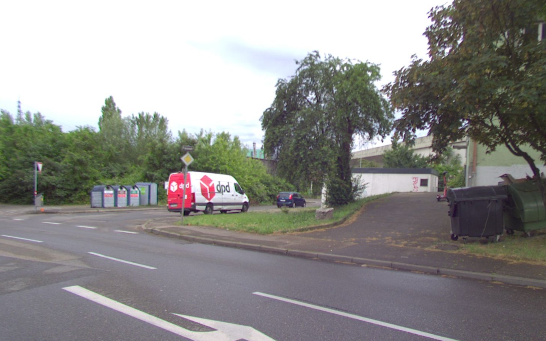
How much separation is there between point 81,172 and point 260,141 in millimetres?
25318

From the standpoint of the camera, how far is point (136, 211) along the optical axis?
2953 centimetres

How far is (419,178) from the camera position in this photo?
102 feet

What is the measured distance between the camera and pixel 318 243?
1090 cm

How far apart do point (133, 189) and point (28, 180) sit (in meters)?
10.3

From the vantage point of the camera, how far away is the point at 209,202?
951 inches

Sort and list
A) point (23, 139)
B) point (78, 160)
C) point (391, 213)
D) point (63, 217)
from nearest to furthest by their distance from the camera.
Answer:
point (391, 213), point (63, 217), point (78, 160), point (23, 139)

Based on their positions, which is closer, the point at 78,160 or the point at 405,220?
the point at 405,220

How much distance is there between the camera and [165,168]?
3817 centimetres

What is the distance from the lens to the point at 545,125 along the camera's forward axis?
30.2ft

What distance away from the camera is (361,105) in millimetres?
15920

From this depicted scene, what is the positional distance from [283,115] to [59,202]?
27.6 metres

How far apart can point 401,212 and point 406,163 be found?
32040 mm

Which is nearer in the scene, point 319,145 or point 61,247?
point 61,247

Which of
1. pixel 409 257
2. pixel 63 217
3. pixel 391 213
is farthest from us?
pixel 63 217

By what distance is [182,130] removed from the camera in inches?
1880

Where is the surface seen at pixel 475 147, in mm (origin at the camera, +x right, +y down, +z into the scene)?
(8100, -898, 15148)

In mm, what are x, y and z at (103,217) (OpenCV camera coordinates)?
(-10217, 2798, 24837)

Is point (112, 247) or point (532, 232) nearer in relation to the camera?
point (532, 232)

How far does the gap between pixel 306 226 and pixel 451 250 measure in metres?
5.46

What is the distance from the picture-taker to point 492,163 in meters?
14.9

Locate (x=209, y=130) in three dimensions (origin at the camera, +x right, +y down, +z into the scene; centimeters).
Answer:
(-618, -391, 4016)

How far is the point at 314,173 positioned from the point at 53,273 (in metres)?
9.91
